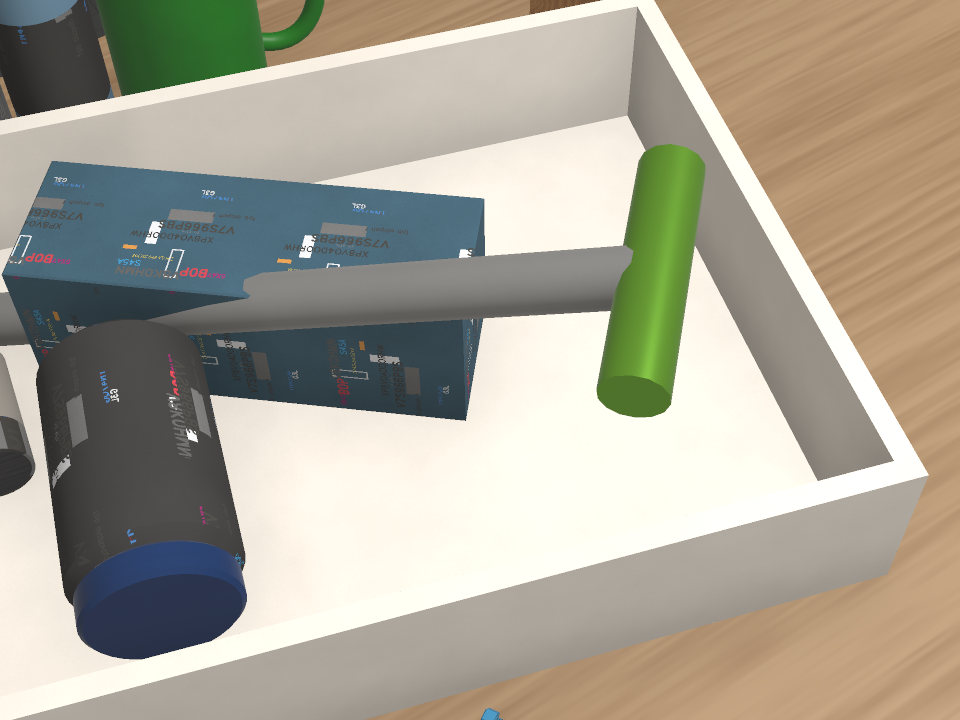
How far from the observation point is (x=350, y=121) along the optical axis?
0.722 m

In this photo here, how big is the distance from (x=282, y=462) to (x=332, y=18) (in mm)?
306

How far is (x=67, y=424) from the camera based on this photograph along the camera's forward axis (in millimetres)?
578

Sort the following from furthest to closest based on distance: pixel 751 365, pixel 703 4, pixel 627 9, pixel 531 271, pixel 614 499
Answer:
pixel 703 4
pixel 627 9
pixel 751 365
pixel 614 499
pixel 531 271

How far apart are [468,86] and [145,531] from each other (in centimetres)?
29.7

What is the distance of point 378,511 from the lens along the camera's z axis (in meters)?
0.625

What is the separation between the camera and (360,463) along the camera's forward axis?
64.0cm

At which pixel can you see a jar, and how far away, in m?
[139,490], 0.550 m

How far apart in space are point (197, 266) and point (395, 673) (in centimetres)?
19.2

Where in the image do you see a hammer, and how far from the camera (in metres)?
[506,289], 0.559 metres

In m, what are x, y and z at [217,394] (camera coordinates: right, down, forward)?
(-0.119, 0.016, 0.662)

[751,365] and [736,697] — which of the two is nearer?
[736,697]

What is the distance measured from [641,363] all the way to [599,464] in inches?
5.33

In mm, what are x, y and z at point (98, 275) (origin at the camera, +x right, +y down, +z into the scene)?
(-160, -35, 612)

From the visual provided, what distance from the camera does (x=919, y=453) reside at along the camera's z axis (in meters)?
0.644

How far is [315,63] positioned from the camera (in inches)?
27.35

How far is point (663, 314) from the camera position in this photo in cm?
52.4

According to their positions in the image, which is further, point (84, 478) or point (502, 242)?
point (502, 242)

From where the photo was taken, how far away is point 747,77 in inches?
31.35
